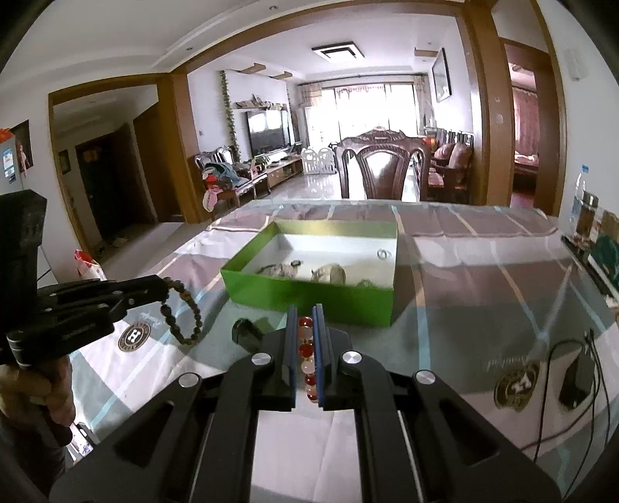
Given the spot at 271,186 and the spot at 164,131, the farther one from the lens is the spot at 271,186.
The distance between the camera and the spot at 172,112 comes out to 2.48 metres.
For the spot at 172,79 versus the spot at 231,223, closer to the camera is the spot at 231,223.
The photo places the spot at 147,136 at a depth of 2.95 metres.
Along the camera's viewing axis, the spot at 154,96 is 2.50 metres out.
